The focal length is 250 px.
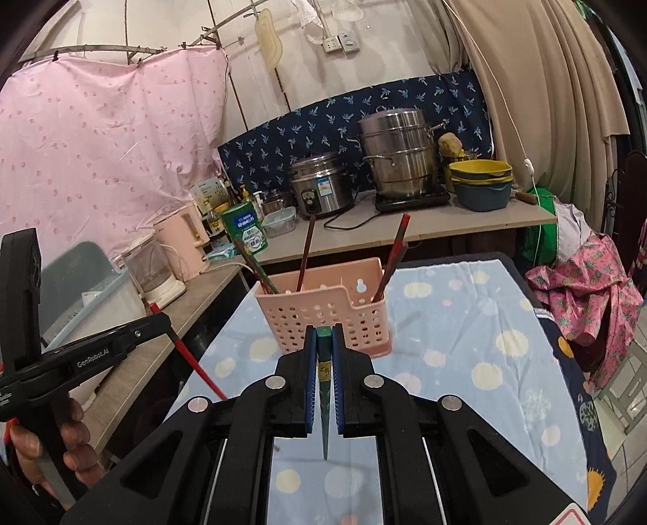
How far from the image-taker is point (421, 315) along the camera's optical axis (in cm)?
43.1

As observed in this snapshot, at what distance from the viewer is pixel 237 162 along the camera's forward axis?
1.283 metres

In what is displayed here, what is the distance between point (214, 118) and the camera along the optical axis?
1119 mm

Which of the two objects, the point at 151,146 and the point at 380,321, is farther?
the point at 151,146

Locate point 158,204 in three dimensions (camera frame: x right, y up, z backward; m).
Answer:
(-0.713, 0.287, -0.872)

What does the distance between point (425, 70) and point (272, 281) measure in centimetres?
131.2

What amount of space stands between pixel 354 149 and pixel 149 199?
3.193ft

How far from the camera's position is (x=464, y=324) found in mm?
378

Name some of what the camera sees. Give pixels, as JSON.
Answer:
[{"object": "green chopstick", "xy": [324, 404]}]

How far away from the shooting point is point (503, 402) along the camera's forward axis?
0.763ft

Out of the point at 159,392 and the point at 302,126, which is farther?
the point at 302,126

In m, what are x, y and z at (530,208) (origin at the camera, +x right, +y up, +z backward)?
(0.697, 0.213, -0.620)

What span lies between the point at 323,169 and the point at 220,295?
2.086 feet

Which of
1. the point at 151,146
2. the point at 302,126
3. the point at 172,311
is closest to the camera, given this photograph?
the point at 172,311

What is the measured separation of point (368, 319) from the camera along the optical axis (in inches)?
13.85

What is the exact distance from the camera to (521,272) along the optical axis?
744 millimetres

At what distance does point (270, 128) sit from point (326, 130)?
0.298 m

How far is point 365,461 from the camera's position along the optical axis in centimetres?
23.6
